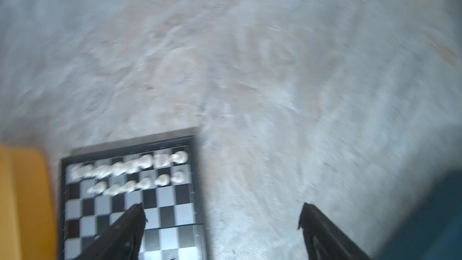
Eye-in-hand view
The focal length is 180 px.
[request] Where should a text box go to avoid covering the yellow tray @ (14, 214), right or left?
[reply] right
[request] Would packing the white plastic chessmen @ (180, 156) away shrink the tally of items left of the gripper in the camera's view?
[reply] yes
